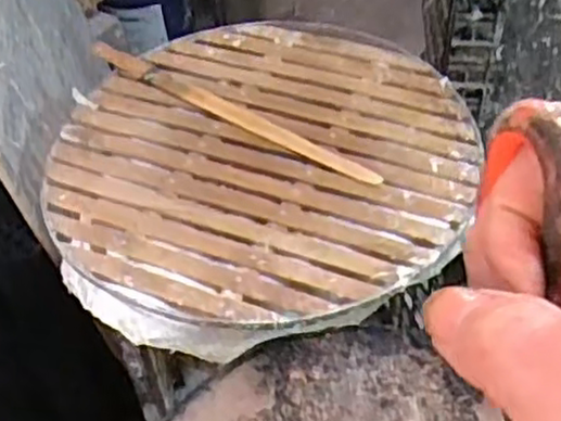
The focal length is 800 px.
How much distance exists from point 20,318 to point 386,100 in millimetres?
873

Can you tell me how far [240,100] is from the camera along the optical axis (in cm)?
96.3

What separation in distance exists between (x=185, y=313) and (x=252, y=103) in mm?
314

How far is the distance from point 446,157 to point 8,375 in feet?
3.228

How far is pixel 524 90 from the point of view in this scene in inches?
32.74

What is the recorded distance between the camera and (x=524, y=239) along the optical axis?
19.5 centimetres

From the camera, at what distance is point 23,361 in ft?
4.872

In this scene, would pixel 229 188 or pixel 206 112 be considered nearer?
pixel 229 188

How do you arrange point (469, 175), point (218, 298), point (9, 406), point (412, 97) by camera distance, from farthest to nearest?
point (9, 406) > point (412, 97) > point (469, 175) > point (218, 298)

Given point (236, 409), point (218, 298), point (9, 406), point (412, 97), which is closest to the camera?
point (236, 409)

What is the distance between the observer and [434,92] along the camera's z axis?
3.073 feet

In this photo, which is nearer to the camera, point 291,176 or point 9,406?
point 291,176

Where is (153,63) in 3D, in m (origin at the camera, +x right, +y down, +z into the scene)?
(-0.163, -0.189, 1.021)

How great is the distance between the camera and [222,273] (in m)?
0.769

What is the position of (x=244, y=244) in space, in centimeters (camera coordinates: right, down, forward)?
(-3.6, 3.4, 79.7)

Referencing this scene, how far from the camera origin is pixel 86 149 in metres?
0.919

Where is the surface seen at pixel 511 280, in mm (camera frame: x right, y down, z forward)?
(55, 17, 193)

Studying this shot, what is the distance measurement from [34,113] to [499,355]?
1.038 m

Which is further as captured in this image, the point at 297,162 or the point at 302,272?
the point at 297,162

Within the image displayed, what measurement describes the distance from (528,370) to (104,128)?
32.86 inches

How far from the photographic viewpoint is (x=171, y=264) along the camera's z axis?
786 mm

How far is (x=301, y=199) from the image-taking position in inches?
32.99

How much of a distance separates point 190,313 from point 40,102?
0.557 m
